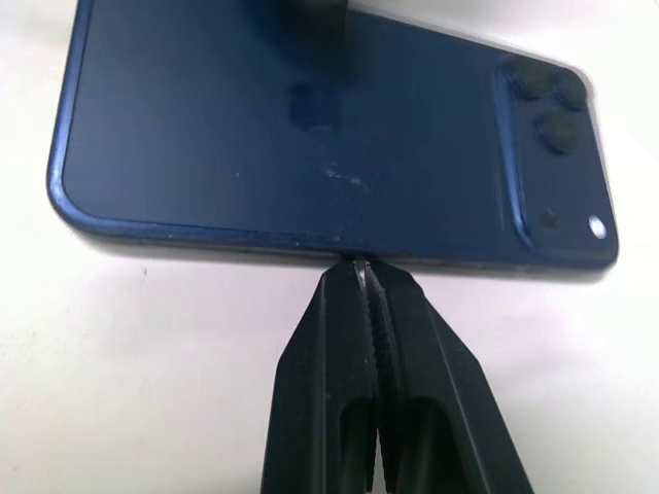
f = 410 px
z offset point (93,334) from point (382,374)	2 cm.
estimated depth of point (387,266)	8 cm.
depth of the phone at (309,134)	10 cm.
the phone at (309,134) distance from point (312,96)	1 cm.
